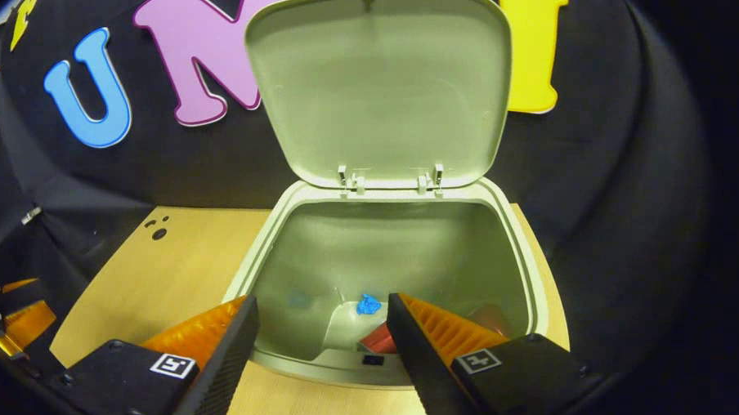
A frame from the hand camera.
How far off is the spot at x=526, y=116 from whoever took this picture? -> 35.5 cm
Can you tell how far the spot at x=341, y=28 is from the camera? -> 13.4 cm
Depth estimate for the spot at x=470, y=336, please. -> 10.1 cm
I want to know how far the spot at x=156, y=216 is from the camera. -> 63.1 cm
Along the viewing direction, how far away is the spot at x=436, y=137? -> 20.3 cm
Who's closer to the camera, the spot at x=277, y=131 or the spot at x=449, y=329? -> the spot at x=449, y=329
Estimate the real-world distance between the spot at x=341, y=28 and the spot at x=156, y=216. -> 83.8 cm
